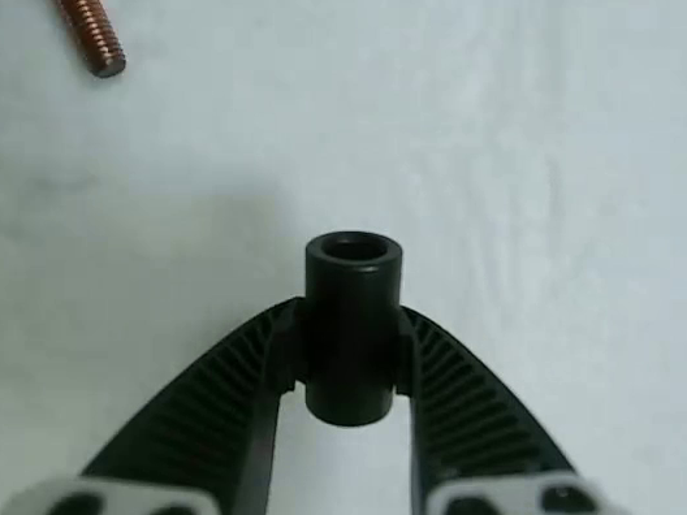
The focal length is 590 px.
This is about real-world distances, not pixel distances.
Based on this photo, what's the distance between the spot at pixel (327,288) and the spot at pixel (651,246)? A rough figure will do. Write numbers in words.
four inches
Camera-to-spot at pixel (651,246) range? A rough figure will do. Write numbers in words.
six inches
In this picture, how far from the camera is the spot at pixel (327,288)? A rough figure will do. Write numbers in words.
five inches
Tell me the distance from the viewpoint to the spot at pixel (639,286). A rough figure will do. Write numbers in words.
six inches
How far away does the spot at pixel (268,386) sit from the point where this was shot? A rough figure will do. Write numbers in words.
four inches
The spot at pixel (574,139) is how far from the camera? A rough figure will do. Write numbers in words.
six inches
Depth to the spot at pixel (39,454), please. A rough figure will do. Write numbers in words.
six inches
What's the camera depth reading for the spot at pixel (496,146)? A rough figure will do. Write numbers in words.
six inches
